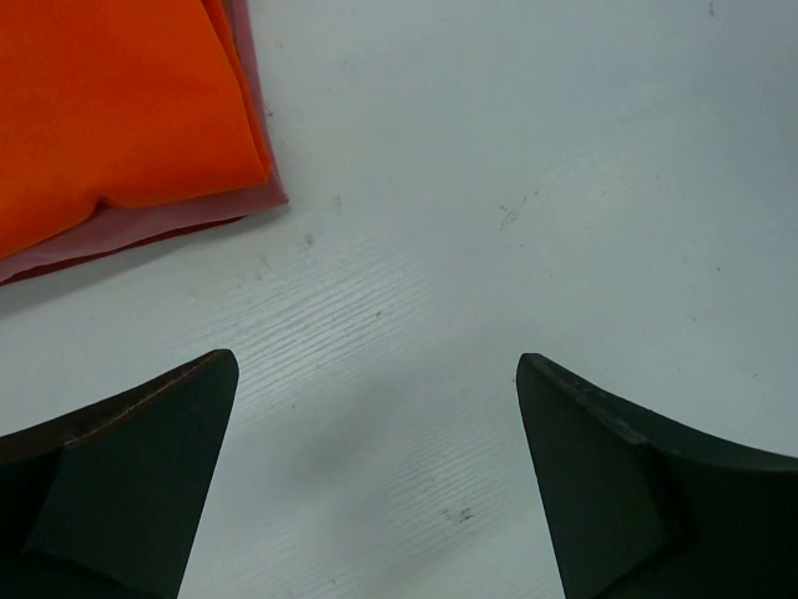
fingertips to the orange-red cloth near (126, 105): 17.3 cm
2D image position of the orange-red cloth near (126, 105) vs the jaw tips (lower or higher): higher
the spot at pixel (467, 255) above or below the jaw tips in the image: above
